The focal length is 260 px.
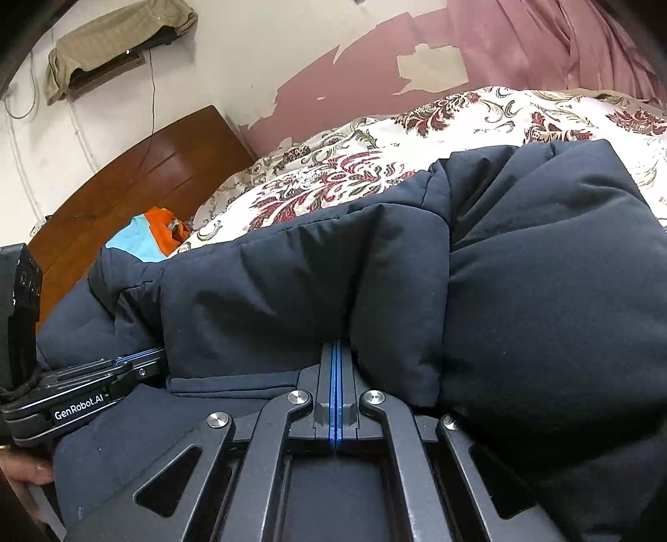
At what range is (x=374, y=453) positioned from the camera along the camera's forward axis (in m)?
0.065

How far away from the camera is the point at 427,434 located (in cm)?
6.3

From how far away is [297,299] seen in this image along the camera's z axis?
0.366 feet

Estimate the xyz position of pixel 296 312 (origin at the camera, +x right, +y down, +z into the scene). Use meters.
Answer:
(-0.017, 0.014, 0.112)

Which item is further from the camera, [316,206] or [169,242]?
[169,242]

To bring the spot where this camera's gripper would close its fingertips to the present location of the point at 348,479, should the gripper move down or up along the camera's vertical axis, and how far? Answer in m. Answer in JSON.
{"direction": "down", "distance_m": 0.020}

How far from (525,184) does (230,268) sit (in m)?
0.133

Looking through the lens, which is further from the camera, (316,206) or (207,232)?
(207,232)

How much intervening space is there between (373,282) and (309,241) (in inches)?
1.31

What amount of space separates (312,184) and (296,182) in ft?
0.100

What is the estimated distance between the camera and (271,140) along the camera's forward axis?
3.526 ft

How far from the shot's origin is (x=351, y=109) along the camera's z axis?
2.566ft

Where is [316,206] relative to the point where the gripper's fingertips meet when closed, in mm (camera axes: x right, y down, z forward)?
(-15, -91, 53)

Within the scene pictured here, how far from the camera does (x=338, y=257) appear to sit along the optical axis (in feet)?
0.344

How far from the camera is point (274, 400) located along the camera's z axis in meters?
0.075

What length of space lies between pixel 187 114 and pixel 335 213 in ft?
4.354

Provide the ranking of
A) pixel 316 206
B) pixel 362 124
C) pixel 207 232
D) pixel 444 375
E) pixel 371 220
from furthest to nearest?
pixel 362 124
pixel 207 232
pixel 316 206
pixel 371 220
pixel 444 375

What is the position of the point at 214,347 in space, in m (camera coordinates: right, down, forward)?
(-0.061, 0.033, 0.116)

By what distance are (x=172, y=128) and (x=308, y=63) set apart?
663 millimetres

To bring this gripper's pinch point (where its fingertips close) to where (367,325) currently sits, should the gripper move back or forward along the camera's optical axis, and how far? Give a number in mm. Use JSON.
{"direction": "back", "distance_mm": 35}

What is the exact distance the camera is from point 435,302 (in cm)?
8.2

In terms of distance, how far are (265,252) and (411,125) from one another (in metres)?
0.461

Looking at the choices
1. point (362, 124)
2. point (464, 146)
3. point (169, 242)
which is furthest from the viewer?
point (169, 242)

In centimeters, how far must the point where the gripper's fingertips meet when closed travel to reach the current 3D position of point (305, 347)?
2.1

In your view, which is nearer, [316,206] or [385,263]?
[385,263]

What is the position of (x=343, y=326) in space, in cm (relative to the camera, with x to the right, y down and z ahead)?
(0.4, 1.9, 11.1)

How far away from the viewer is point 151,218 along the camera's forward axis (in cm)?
73.3
